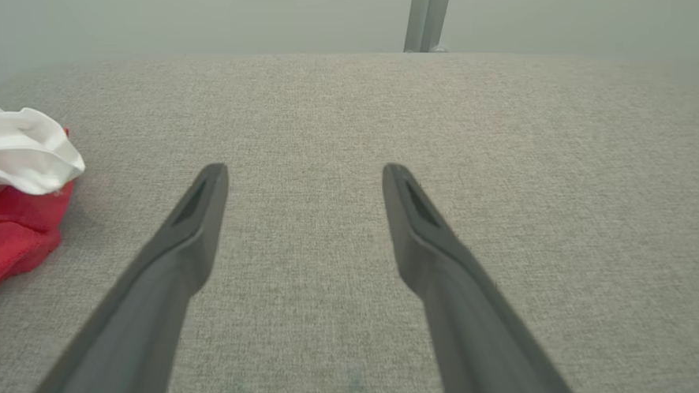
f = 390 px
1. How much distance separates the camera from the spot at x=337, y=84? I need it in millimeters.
Roughly 332mm.
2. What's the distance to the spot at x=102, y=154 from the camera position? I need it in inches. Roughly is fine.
It's about 10in away.
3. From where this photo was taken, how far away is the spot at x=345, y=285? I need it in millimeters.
Roughly 195mm.
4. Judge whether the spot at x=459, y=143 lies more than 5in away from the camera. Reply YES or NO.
YES
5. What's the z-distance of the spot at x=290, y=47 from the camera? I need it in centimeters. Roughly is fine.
The spot at x=290, y=47 sits about 68cm away.
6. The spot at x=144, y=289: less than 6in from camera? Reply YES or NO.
YES
